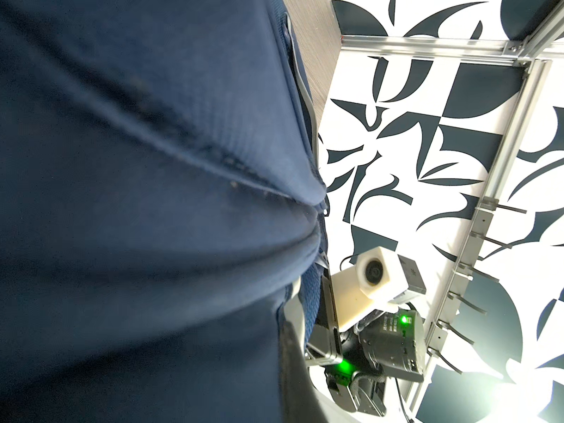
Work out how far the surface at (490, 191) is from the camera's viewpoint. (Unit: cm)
It's about 59.2 centimeters away.
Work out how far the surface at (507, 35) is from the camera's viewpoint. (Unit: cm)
It's about 54.2 centimeters away.
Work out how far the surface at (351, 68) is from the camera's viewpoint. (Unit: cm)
It's about 70.2 centimeters away.
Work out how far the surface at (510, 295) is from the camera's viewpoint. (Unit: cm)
It's about 59.8 centimeters away.
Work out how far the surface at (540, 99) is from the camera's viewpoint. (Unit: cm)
It's about 55.7 centimeters away.
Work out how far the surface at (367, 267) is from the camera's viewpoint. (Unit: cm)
It's about 19.8 centimeters away.
